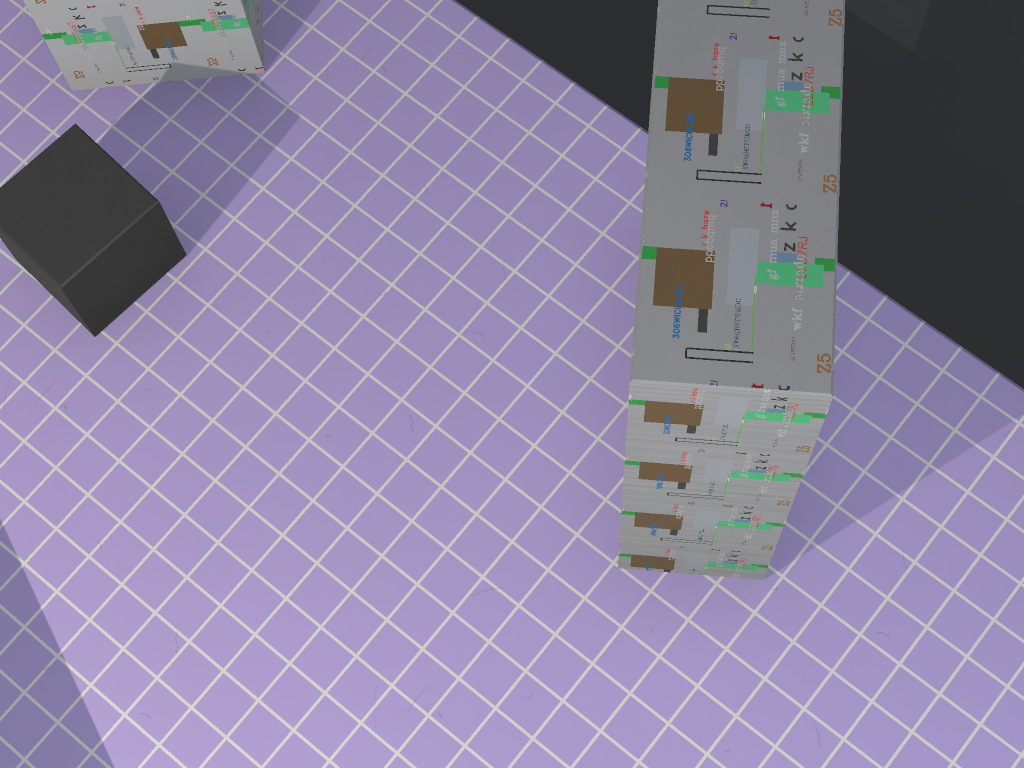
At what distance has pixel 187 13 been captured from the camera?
731mm

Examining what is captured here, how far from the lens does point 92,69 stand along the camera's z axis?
765mm

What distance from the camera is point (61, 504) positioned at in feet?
2.334

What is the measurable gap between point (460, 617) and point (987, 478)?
8.64 inches

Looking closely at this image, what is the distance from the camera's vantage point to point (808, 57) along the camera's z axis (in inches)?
20.89

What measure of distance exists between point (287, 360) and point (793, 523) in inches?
8.67

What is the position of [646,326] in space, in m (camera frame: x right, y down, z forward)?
(0.039, -0.017, 0.501)

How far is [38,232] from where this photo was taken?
697mm

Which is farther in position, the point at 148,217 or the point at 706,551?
the point at 148,217

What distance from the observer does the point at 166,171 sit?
764 millimetres

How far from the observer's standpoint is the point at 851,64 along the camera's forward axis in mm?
922

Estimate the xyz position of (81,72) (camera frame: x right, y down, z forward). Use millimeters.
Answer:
(-190, -138, 766)

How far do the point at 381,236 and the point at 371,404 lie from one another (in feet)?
0.253

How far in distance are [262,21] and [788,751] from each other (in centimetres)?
39.6

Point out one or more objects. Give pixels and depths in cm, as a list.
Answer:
- block (86, 229): 69.7 cm

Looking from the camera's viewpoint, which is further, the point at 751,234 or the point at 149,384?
the point at 149,384

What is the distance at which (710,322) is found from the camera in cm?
50.1
